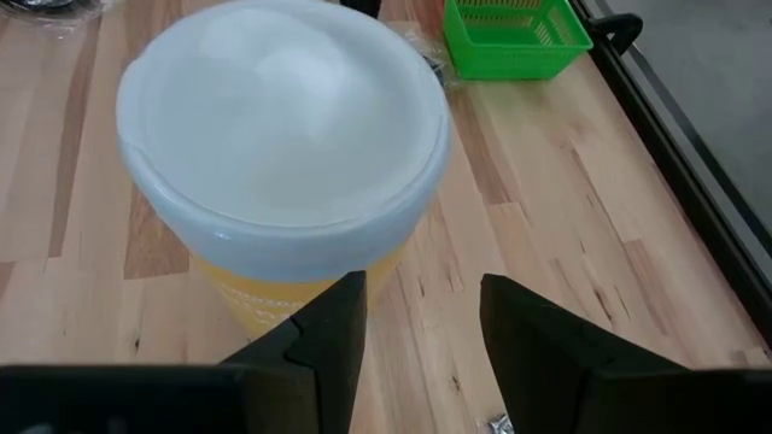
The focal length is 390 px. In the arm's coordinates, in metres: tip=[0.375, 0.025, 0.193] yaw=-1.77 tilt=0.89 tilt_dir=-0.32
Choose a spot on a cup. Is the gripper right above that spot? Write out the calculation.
Cup: at (285, 118)
Where the gripper would land: (358, 382)
Offset right in the picture ≈ -0.045 m
Offset up in the picture ≈ 0.051 m
Picture right, in the arm's axes = (cos(yaw), sin(yaw)) = (cos(-1.77), sin(-1.77)) = (-0.198, -0.980)
Picture up, in the arm's axes = (-sin(yaw), cos(yaw)) = (0.980, -0.198)
Move = offset right · picture right + offset up · picture up = -0.045 · (-0.198, -0.980) + 0.051 · (0.980, -0.198) = (0.059, 0.034) m
New position = tip + move = (0.375, 0.025) + (0.059, 0.034) = (0.434, 0.059) m
Distance to move = √(0.059² + 0.034²) = 0.068 m
Lined up (within 0.02 m)? 0.068 ≥ 0.02, so no
